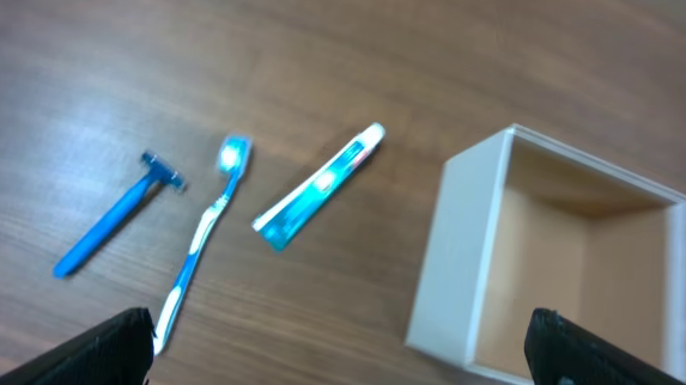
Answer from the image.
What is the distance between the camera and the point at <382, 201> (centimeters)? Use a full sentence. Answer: The camera sees the point at <382, 201> at a depth of 37.3 cm.
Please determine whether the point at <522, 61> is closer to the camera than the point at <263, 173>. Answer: No
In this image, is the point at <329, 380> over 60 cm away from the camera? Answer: No
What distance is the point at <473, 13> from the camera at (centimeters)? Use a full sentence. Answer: Along the camera's viewing axis, the point at <473, 13> is 45.6 cm out.
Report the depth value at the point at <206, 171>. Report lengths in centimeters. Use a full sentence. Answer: Measured from the camera, the point at <206, 171> is 33.6 cm away.
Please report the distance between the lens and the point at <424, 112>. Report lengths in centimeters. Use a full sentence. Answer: The point at <424, 112> has a depth from the camera of 40.7 cm.
